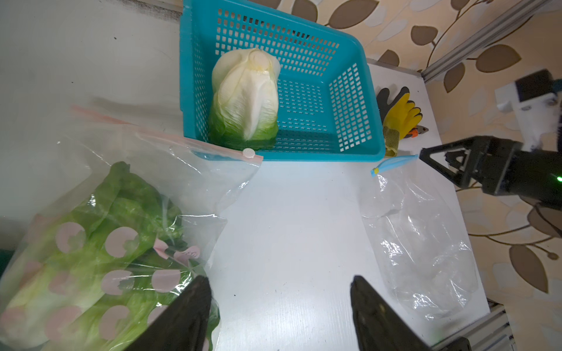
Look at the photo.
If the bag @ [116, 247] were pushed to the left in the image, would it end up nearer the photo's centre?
no
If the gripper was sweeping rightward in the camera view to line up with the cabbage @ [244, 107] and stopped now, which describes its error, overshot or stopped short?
overshot
